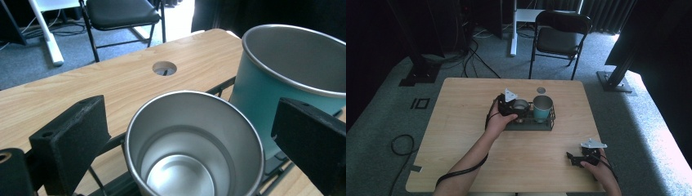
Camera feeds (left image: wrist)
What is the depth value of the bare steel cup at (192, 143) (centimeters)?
14.9 centimeters
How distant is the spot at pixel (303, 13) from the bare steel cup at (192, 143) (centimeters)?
122.8 centimeters
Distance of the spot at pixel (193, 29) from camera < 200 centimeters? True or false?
True
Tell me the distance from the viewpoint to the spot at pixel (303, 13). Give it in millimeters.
996 millimeters
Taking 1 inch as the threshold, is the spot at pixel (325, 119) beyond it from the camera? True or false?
True
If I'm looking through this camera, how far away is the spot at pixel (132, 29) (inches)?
67.4 inches
